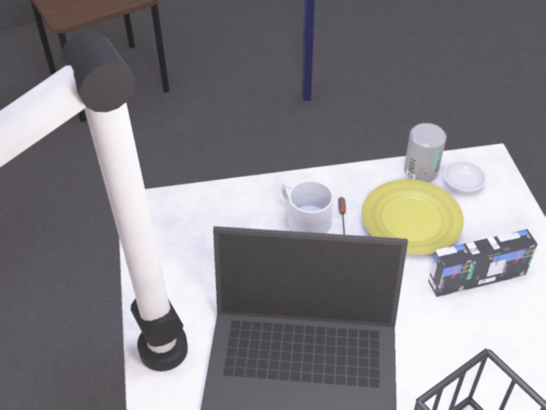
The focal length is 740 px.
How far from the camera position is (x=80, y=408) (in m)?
2.206

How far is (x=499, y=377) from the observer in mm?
1265

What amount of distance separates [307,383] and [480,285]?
1.278 feet

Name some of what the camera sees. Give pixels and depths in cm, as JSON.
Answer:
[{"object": "mug", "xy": [310, 201], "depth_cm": 152.6}, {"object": "can", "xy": [424, 152], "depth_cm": 151.4}, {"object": "screwdriver", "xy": [342, 209], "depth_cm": 151.2}, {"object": "bowl", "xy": [465, 176], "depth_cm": 158.9}]

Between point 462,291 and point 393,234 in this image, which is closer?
point 462,291

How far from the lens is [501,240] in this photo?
1349 mm

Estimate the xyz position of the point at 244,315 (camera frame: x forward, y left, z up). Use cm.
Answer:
(134.0, 5.1, -19.9)

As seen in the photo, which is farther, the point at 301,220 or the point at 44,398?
the point at 44,398

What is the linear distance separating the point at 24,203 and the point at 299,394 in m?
1.855

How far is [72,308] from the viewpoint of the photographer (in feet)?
8.040

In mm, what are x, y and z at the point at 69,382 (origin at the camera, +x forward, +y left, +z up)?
(2265, 619, -540)

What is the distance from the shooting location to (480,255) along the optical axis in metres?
1.325

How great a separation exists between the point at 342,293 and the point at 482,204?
0.432 meters

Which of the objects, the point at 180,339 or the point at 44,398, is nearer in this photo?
the point at 180,339

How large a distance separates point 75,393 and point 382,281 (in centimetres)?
132.7

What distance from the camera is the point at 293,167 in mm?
2898

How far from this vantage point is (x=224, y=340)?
1.305 metres

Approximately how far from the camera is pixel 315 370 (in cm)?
126.2
